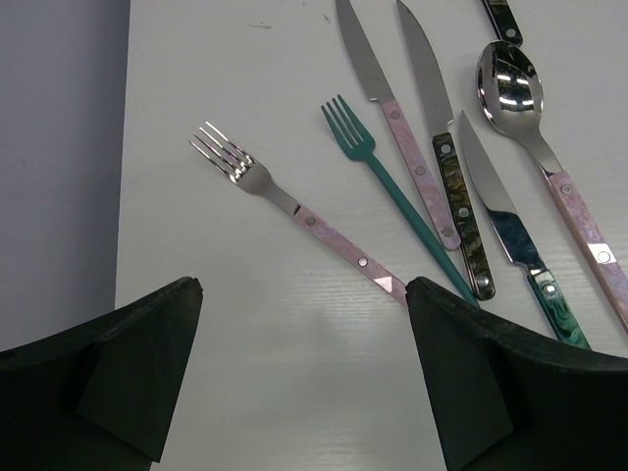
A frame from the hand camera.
Is the pink-handled fork at [293, 210] in excess of 0.55 m from the lens? Format: JSON
Answer: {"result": false}
Tell me the distance between the camera and the teal fork at [387, 186]. Use m. Format: JSON
Answer: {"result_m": 0.264}
Camera-to-pink-handled spoon at [549, 167] range, in m? Format: JSON
Answer: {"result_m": 0.247}
From the camera, how far is the spot at [522, 87], in m? Format: JSON
Answer: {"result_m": 0.245}
